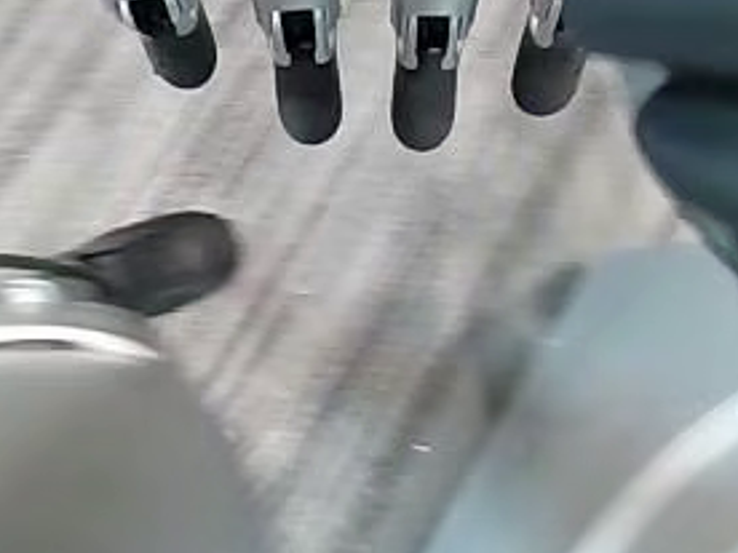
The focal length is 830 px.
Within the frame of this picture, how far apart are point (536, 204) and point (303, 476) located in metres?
0.269

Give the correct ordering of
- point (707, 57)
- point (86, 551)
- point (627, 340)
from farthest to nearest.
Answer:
point (627, 340) → point (86, 551) → point (707, 57)

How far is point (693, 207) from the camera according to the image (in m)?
0.073

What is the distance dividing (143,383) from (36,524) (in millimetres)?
46

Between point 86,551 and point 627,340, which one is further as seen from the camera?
point 627,340

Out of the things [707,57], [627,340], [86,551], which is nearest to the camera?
[707,57]

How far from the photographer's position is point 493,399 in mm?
638

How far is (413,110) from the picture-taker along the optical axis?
0.570 ft

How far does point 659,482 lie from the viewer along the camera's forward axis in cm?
43.9

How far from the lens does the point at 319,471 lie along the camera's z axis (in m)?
0.606

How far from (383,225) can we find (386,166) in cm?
4.4

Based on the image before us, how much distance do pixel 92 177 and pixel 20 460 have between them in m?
0.435

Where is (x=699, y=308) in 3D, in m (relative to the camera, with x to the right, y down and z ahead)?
(0.197, 0.019, 0.493)

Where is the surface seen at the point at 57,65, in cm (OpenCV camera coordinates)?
(-20.5, -14.1, 55.0)

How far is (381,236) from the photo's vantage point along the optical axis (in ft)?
2.009

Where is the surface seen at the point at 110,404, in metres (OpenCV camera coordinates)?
(-0.053, 0.026, 0.177)

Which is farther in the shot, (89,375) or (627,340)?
(627,340)

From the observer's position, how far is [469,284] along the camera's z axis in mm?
631

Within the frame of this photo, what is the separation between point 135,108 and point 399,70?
43.6cm

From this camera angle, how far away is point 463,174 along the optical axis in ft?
2.056

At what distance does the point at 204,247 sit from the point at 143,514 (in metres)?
0.416

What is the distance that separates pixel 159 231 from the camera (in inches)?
22.24

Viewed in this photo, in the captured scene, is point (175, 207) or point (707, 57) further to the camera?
point (175, 207)
